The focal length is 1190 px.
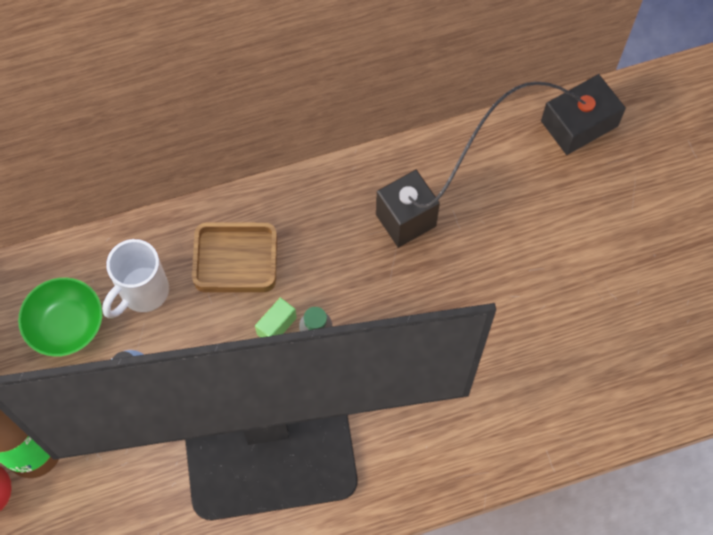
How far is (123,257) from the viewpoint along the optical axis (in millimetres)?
1629

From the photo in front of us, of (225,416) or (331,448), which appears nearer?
(225,416)

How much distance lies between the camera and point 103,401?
1.27 metres

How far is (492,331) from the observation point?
5.426 ft

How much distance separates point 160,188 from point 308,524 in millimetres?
939

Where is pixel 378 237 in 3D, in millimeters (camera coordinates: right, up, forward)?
(31, 43, 1707)

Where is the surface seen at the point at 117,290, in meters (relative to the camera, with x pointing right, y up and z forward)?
(-0.319, -0.030, 1.586)

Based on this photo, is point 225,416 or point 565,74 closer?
point 225,416

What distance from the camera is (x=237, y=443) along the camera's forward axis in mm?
1585

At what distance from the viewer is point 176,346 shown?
5.399ft

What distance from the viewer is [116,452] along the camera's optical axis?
5.217 feet

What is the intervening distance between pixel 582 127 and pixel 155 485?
0.78 metres

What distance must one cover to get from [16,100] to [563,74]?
43.00 inches

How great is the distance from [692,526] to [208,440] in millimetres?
1114

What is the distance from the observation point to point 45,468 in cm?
156.0

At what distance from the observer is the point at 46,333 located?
1.65 m

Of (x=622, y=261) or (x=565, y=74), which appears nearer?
(x=622, y=261)
